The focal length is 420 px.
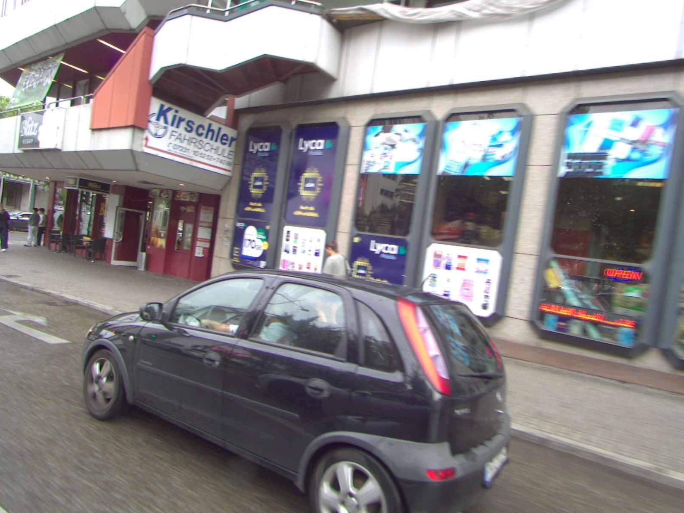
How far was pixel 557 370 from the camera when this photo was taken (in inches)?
264

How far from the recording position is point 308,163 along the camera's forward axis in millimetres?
10313

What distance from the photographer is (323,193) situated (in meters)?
9.97

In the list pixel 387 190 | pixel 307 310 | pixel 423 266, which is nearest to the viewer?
pixel 307 310

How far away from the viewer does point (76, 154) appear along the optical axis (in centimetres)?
1167

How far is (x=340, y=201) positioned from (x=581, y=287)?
5235 mm

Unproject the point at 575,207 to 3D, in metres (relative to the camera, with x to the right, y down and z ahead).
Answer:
(4.29, -0.86, 7.57)

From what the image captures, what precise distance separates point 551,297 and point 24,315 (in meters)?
9.21

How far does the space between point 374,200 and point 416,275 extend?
2354 mm

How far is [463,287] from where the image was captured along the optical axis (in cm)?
778

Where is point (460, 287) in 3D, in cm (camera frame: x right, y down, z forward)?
(223, 55, 781)

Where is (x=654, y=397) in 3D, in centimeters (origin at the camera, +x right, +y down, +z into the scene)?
(433, 188, 559)

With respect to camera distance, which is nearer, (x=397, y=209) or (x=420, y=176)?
(x=420, y=176)

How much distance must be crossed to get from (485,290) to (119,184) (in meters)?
13.6

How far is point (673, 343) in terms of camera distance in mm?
5735

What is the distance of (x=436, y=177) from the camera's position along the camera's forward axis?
26.7ft

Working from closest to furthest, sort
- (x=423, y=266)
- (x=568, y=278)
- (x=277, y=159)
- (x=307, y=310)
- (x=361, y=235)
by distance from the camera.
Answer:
(x=307, y=310) < (x=568, y=278) < (x=423, y=266) < (x=361, y=235) < (x=277, y=159)

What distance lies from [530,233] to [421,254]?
2.10 m

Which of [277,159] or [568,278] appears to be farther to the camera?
[277,159]

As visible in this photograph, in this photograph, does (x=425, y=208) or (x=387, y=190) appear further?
(x=387, y=190)

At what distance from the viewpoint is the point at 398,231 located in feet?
28.8

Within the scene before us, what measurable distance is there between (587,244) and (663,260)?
4.56 ft

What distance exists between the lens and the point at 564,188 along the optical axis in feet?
23.5
